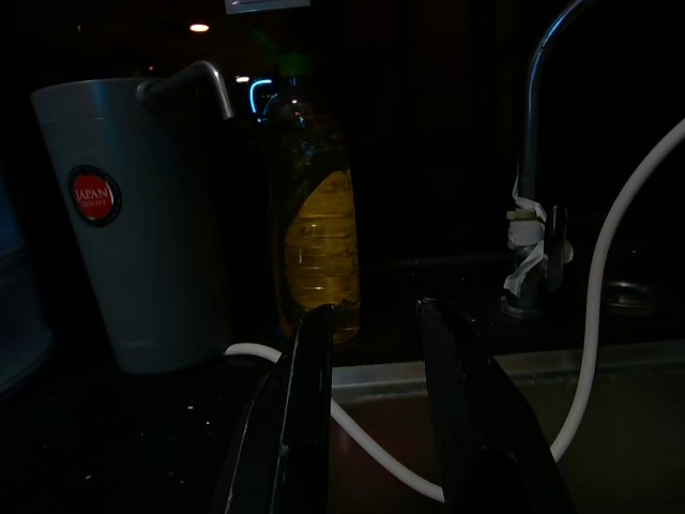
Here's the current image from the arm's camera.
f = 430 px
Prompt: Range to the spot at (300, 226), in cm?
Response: 42.2

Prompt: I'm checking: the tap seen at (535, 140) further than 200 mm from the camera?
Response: yes

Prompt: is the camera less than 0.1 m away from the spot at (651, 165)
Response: no

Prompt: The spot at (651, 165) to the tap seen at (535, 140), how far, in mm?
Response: 98

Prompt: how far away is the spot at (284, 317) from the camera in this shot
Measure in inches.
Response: 17.8

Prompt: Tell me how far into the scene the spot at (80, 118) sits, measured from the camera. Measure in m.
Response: 0.328

